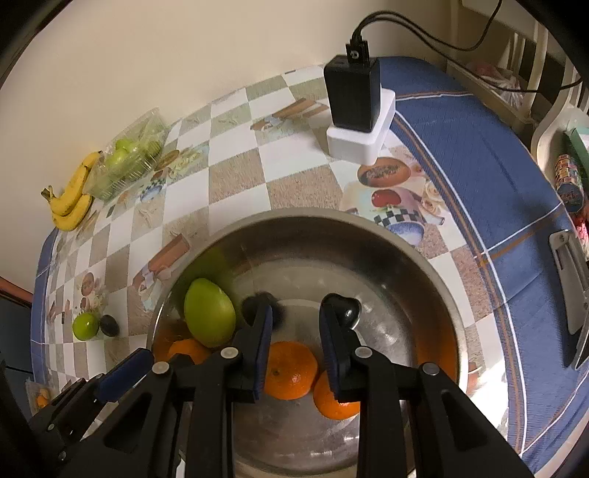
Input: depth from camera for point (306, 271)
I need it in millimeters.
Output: Depth: 172 mm.
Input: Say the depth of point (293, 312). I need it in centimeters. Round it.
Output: Approximately 16 cm.
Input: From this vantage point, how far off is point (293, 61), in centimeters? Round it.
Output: Approximately 29 cm.
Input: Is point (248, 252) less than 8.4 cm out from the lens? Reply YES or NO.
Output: NO
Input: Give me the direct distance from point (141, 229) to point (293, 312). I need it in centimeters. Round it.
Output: Around 23 cm, point to point.
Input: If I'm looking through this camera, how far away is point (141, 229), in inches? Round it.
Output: Close to 10 in.
